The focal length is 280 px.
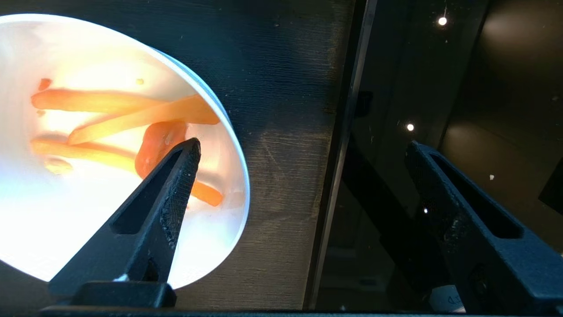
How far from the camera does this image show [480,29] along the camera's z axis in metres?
0.13

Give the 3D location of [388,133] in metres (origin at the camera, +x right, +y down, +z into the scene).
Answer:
(0.057, -0.014, 0.154)

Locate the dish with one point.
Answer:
(235,176)

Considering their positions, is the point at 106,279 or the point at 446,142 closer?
the point at 106,279

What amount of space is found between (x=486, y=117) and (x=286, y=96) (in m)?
0.11

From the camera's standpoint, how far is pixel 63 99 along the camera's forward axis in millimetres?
128

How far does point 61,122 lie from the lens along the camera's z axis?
0.14 m

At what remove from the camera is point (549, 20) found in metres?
0.13

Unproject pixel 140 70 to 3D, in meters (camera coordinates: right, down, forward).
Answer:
(-0.064, -0.040, 0.125)

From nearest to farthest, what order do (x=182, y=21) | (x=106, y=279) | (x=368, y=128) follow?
1. (x=106, y=279)
2. (x=182, y=21)
3. (x=368, y=128)

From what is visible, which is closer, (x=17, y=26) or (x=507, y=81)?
(x=17, y=26)

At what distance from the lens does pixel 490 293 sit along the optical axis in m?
0.07

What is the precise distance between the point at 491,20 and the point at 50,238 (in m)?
0.23

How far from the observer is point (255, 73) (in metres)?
0.13

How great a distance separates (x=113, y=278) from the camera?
63 millimetres

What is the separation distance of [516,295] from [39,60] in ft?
0.57

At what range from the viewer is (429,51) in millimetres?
137

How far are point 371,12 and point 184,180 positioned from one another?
107 millimetres
